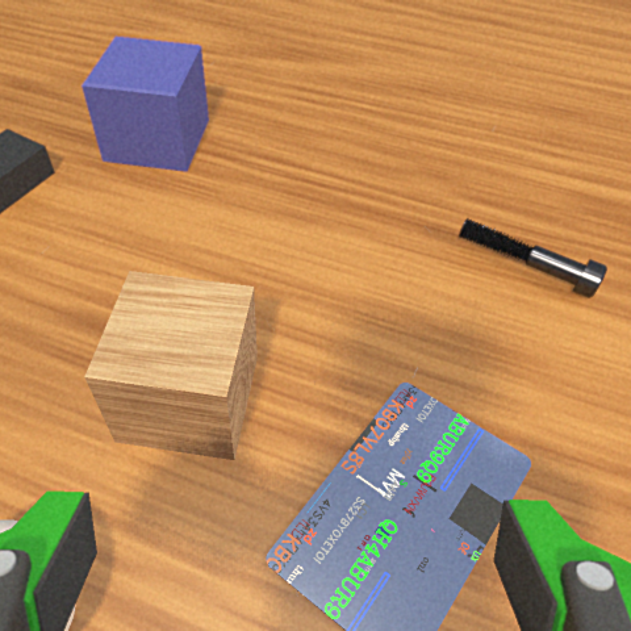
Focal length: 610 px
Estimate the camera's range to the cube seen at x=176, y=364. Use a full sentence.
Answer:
The range from the camera to the cube seen at x=176, y=364 is 0.188 m.
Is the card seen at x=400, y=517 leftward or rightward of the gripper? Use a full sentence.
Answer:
With the gripper as reference, the card seen at x=400, y=517 sits to the right.
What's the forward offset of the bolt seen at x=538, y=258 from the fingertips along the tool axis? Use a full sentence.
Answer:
The approach depth from the fingertips to the bolt seen at x=538, y=258 is about 0.171 m.
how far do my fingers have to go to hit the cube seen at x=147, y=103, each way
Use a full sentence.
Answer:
The end effector reaches the cube seen at x=147, y=103 with its fingertips after moving 0.070 m left, 0.060 m up and 0.212 m forward.
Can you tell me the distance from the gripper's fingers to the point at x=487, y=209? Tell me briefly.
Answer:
Distance from the fingertips to the point at x=487, y=209: 0.232 m.
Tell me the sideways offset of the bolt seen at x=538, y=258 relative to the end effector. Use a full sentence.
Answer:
The lateral shift required before the jaws line up with the bolt seen at x=538, y=258 is 0.103 m right.
